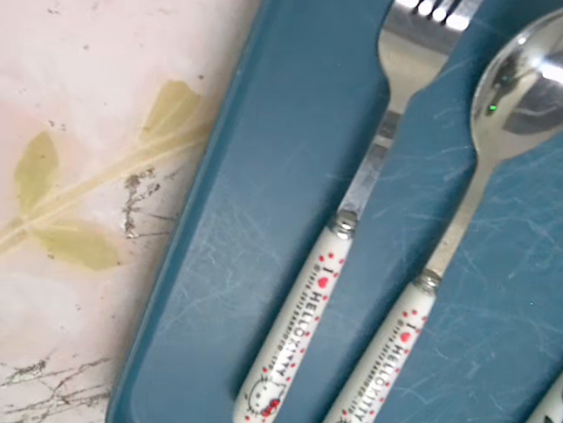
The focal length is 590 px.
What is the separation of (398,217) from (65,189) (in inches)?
4.30

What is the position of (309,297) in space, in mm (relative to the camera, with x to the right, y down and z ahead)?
(8, 25, 198)

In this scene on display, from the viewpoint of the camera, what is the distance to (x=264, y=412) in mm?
213

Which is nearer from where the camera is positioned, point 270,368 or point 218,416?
point 270,368

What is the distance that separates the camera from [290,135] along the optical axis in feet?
0.60

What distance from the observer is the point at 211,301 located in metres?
0.20

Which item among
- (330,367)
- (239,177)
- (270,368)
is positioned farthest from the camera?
(330,367)

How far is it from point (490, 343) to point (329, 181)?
0.317 feet

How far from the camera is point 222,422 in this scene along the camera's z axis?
0.23 m

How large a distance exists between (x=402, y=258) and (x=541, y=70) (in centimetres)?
7.3

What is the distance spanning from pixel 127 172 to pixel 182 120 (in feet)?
0.08

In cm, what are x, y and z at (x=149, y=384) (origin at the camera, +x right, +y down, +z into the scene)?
(-4.9, 5.7, 21.5)

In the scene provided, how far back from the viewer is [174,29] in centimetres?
16.3

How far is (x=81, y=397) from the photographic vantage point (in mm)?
215

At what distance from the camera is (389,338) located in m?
0.21

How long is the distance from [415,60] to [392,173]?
3.7cm

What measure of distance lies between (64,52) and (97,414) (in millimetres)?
128

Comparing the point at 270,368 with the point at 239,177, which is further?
the point at 270,368

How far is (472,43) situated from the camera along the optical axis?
0.18 m

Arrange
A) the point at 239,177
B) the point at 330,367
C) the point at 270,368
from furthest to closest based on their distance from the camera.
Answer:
the point at 330,367 → the point at 270,368 → the point at 239,177

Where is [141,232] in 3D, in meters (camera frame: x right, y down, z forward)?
(-0.046, 0.006, 0.190)

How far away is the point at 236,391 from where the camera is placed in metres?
0.23
